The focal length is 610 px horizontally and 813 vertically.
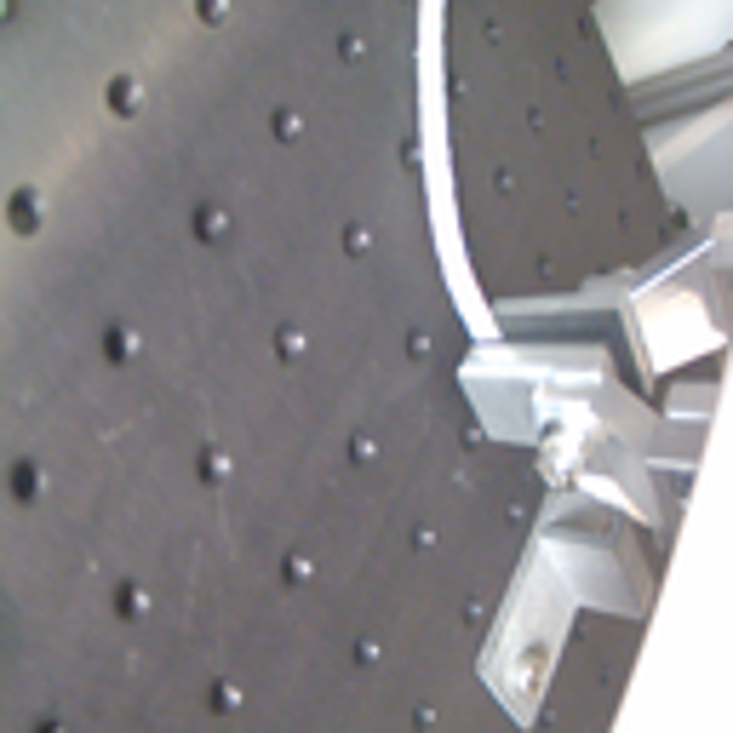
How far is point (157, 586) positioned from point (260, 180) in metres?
0.065

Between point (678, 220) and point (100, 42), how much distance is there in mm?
1021

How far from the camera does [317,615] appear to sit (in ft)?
0.422

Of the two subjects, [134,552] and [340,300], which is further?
[340,300]

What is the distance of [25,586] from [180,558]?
0.097 ft

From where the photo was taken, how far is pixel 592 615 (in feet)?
0.636

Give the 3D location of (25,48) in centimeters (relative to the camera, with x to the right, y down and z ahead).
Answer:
(-6.1, -4.4, 9.5)

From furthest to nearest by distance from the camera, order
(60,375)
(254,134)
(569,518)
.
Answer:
1. (569,518)
2. (254,134)
3. (60,375)

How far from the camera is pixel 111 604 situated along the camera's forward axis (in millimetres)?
102

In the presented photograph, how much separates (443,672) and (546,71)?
0.143 m

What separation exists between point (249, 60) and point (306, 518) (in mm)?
74

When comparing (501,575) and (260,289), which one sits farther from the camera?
(501,575)

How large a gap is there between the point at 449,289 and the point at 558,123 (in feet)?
0.230

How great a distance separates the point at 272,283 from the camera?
0.408ft

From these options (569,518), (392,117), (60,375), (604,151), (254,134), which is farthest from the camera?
(604,151)

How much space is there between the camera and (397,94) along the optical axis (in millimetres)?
146

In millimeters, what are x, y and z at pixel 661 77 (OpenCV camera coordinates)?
(461, -341, 830)

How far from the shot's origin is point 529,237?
0.176 metres

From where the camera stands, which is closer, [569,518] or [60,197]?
[60,197]

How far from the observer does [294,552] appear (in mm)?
126

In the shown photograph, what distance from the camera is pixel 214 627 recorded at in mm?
114

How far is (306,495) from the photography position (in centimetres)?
12.8

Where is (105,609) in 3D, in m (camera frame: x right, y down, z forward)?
(-0.047, 0.033, 0.102)
